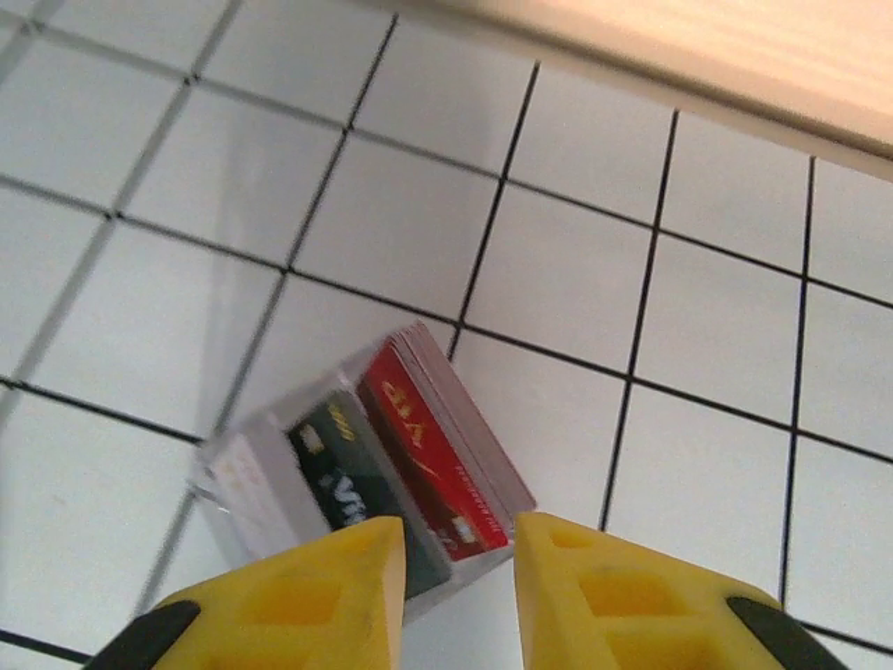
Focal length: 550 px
How far should the hand move laterally to line up with the dark card at (342, 482)?
left by 4 cm
Robot, is the red card at (433, 468) under 26 cm from your finger tips?
yes
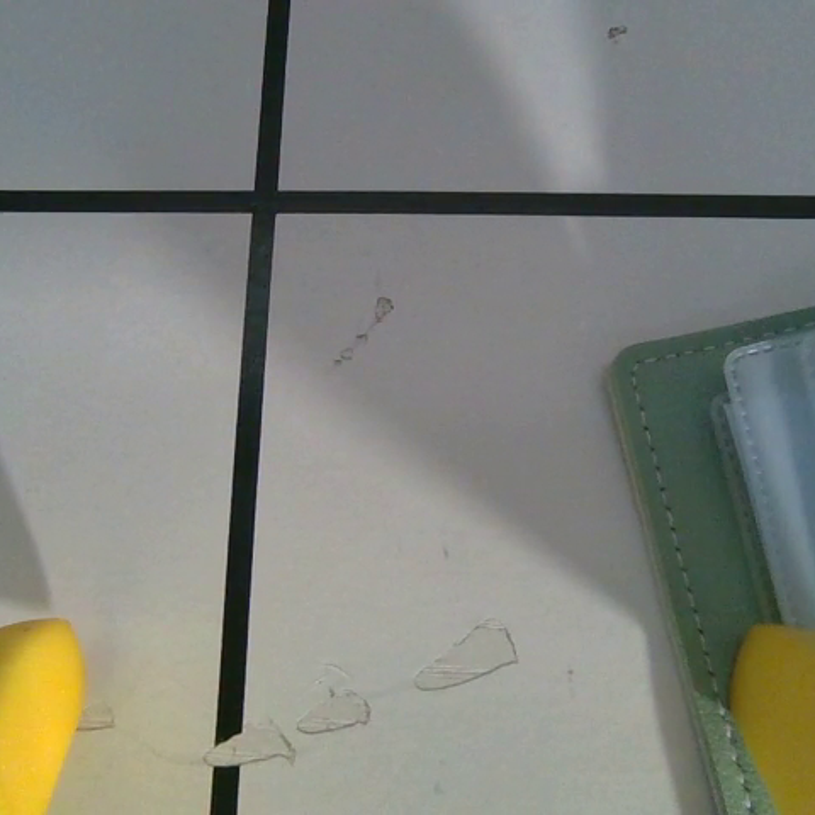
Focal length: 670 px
How far should the hand move laterally to line up with the card holder at (673, 510)?
right by 4 cm
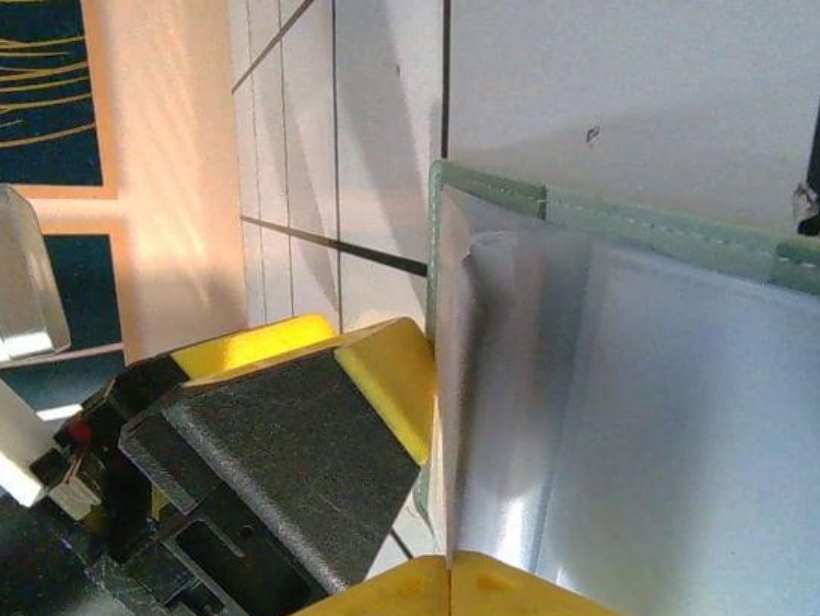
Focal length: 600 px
How far should the hand move laterally to line up with the pale card at (706, 452)?
right by 4 cm
